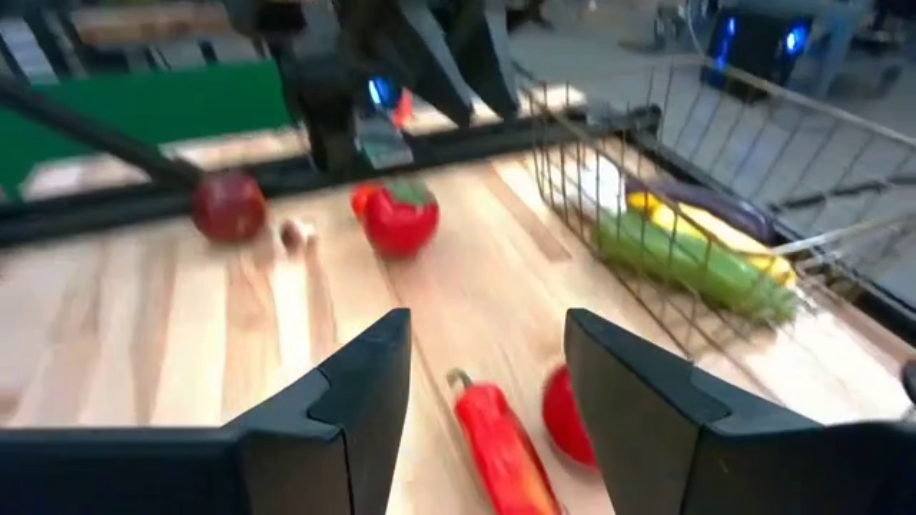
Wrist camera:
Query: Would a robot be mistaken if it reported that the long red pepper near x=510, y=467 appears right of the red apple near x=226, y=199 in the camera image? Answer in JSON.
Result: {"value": "no"}
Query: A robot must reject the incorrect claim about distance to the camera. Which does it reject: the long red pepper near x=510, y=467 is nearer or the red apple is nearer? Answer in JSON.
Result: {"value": "the red apple is nearer"}
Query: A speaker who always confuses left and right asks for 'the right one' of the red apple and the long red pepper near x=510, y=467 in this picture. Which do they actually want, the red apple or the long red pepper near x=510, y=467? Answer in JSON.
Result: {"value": "the red apple"}
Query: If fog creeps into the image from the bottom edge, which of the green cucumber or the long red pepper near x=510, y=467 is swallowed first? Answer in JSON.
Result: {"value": "the long red pepper"}
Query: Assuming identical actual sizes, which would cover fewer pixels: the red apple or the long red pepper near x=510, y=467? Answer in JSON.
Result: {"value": "the red apple"}
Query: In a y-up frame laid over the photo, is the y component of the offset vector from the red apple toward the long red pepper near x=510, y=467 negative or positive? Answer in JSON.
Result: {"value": "negative"}
